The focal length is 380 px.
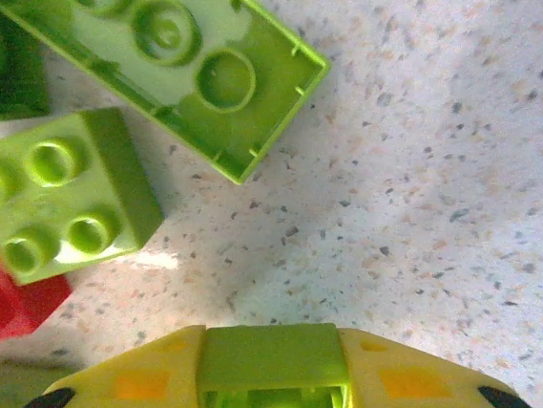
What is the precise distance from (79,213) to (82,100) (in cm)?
3.1

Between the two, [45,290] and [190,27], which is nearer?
[190,27]

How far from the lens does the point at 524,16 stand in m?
0.09

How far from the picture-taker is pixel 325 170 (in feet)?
0.32

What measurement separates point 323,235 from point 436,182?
0.106ft

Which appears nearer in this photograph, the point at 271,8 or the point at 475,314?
the point at 271,8

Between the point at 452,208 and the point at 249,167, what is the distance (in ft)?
0.18

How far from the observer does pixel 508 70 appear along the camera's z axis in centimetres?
8.8

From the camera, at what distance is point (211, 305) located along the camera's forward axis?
108mm

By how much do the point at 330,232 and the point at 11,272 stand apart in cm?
7.9

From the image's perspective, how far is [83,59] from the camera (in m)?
0.08

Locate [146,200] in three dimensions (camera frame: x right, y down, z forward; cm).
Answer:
(-3.1, -0.1, 9.3)

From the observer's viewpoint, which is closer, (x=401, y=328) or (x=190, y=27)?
(x=190, y=27)

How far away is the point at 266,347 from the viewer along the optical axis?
0.08 meters

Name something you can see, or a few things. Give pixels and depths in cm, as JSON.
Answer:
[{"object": "green brick", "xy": [269, 357], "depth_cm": 7.8}]

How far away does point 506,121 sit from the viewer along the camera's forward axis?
0.09 metres

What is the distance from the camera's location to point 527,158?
0.09 meters

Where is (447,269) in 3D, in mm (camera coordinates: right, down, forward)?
(49, 18, 104)
